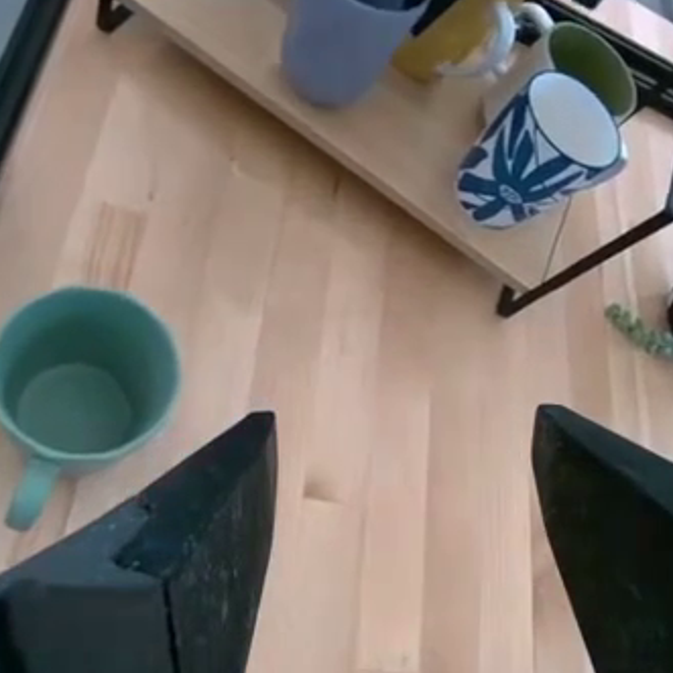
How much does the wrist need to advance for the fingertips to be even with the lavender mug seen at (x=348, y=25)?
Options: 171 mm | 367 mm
367 mm

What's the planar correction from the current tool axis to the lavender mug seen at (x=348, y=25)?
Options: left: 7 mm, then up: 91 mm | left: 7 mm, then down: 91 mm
left: 7 mm, then up: 91 mm

